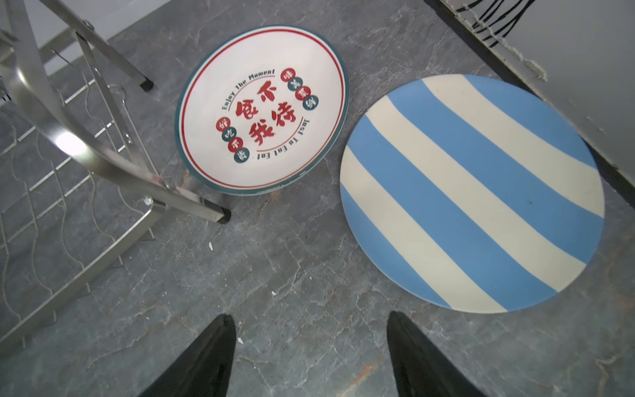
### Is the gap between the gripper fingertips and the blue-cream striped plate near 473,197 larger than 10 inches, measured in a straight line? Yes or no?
No.

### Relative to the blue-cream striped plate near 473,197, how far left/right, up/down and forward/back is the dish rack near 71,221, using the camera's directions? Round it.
17 inches left, then 1 inch down, then 3 inches forward.

